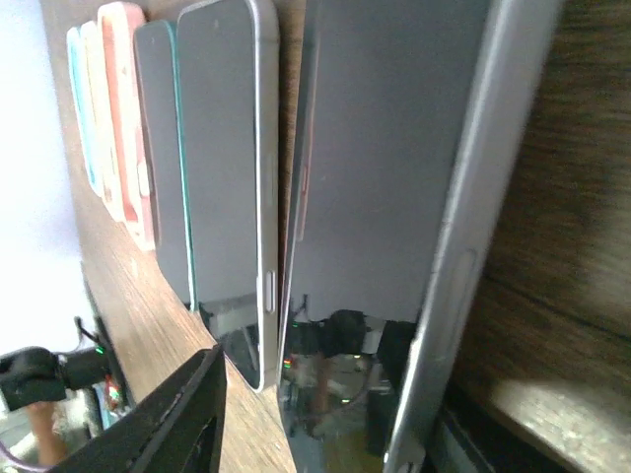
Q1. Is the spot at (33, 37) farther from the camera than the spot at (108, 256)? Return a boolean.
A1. True

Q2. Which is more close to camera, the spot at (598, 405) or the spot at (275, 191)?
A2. The spot at (598, 405).

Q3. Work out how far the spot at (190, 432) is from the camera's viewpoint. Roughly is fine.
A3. 81 millimetres.

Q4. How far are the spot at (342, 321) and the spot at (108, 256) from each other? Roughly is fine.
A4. 484 millimetres.

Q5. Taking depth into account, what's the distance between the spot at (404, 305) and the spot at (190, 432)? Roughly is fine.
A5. 53 millimetres.

